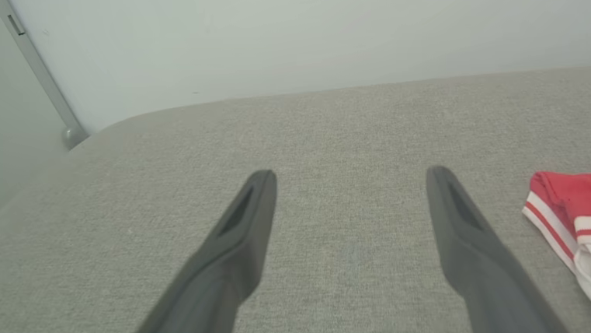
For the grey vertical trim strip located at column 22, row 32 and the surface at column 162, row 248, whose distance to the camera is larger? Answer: grey vertical trim strip located at column 22, row 32
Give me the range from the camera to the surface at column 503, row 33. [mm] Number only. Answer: 572
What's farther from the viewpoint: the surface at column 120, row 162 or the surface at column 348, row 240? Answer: surface at column 120, row 162
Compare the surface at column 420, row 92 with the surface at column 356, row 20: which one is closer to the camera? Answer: surface at column 420, row 92
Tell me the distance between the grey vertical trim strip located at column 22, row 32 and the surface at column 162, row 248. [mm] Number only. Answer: 695
